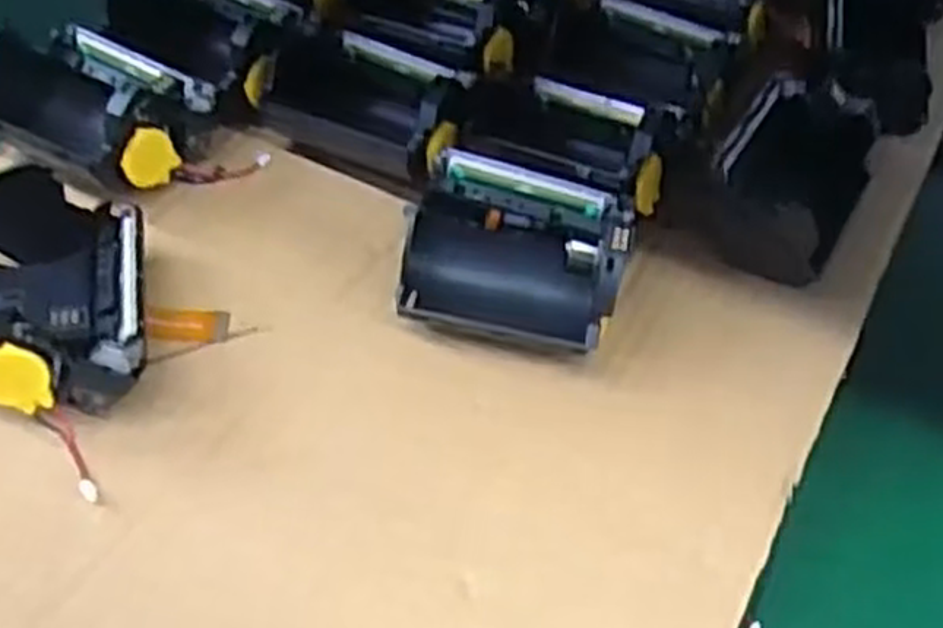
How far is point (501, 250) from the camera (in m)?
0.332
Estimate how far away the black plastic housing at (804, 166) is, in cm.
38.5
